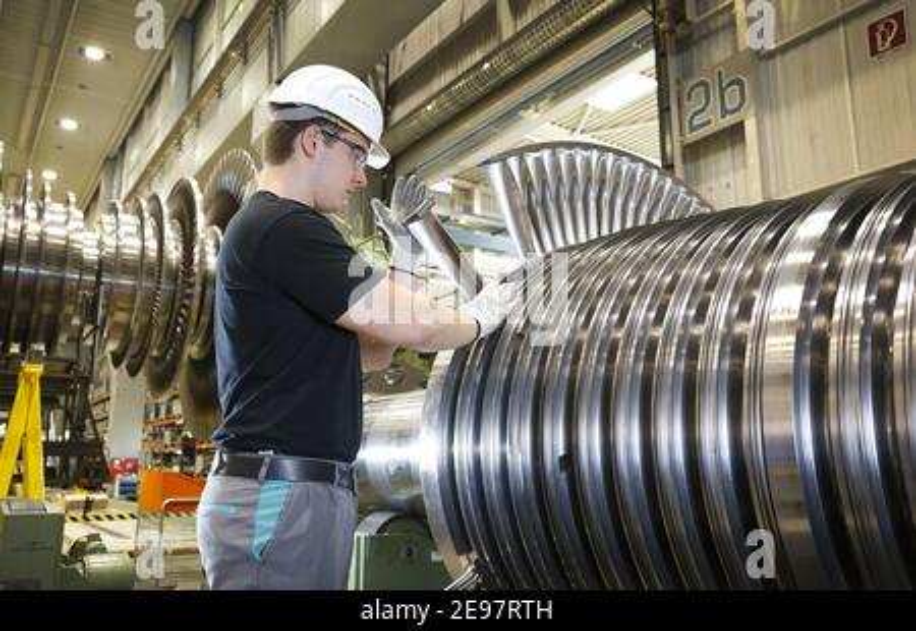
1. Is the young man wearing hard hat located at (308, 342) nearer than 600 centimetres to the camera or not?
Yes.
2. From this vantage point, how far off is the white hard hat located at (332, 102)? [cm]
254.9 centimetres, roughly.
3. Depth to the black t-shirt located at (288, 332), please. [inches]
The camera is 94.1 inches from the black t-shirt located at (288, 332).
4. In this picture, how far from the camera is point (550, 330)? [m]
About 2.876 metres.
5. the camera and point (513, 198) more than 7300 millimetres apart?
No.
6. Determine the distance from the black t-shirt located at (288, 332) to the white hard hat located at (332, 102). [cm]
Around 51.7 centimetres.
